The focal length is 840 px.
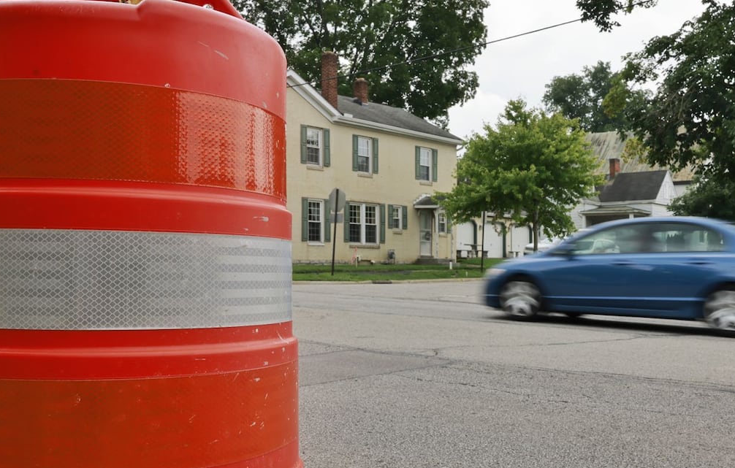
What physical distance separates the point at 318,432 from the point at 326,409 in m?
0.63

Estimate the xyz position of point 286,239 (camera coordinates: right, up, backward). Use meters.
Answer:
(-0.18, -0.01, -1.85)

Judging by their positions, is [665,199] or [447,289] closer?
[447,289]

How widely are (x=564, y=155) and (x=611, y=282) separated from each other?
77.9ft

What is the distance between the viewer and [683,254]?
11.0 m

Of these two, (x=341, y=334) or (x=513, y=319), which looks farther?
(x=513, y=319)

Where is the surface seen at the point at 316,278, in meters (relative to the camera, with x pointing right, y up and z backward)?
(-1.49, -1.31, -24.58)

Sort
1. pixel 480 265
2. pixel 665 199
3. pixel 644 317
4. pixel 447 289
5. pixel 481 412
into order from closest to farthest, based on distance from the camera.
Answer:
pixel 481 412 < pixel 644 317 < pixel 447 289 < pixel 480 265 < pixel 665 199

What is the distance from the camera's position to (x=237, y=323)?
1.62 m

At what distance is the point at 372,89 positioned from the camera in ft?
168

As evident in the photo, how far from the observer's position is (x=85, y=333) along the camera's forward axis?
4.81 feet

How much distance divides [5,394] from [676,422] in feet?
15.8

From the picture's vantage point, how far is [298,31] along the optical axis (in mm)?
50652

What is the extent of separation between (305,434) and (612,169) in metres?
63.3

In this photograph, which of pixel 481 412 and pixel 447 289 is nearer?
pixel 481 412

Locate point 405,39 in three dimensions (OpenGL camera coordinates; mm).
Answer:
(2311, 11740, -51221)

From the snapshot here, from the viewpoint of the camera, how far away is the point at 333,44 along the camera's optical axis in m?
49.7

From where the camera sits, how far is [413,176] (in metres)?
40.3

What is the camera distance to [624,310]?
1132 centimetres

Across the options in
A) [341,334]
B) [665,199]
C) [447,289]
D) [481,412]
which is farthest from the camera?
[665,199]

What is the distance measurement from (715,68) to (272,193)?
81.5 ft

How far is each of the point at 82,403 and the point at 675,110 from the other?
83.0ft

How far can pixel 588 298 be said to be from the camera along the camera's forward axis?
11.6 m
